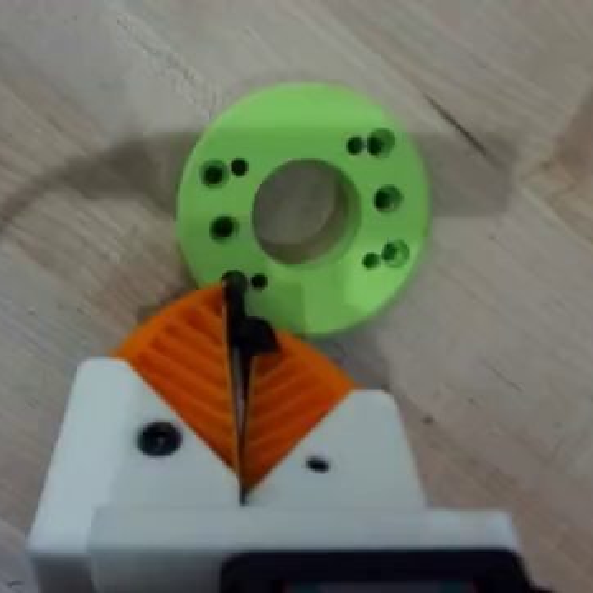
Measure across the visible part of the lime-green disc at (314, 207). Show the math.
True size ≈ 8.6 cm
Edge pixels: (195, 148), (418, 259)
Size in the image = √((418 - 195)² + (259 - 148)²) = 249 px
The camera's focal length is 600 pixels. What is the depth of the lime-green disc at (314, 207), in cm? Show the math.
Depth = focal length · true size / size in the image = 600 · 8.6 / 249 = 20.7 cm
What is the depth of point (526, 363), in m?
0.24
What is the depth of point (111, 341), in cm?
22.7
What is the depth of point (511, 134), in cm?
22.4
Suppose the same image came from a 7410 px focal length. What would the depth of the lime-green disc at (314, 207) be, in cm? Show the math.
Depth = focal length · true size / size in the image = 7410 · 8.6 / 249 = 255.9 cm
